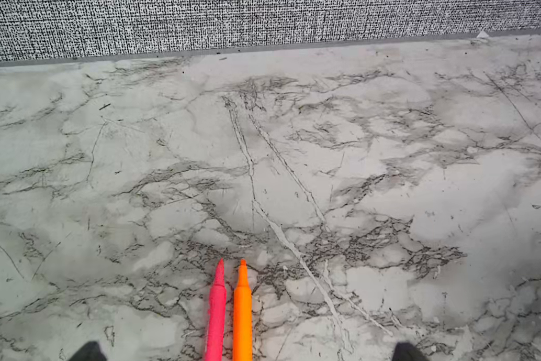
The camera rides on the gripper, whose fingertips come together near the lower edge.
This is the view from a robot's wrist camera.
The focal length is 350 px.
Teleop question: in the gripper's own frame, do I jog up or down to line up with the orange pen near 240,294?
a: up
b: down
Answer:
b: down
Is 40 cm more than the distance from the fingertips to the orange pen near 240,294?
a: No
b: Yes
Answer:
b: Yes
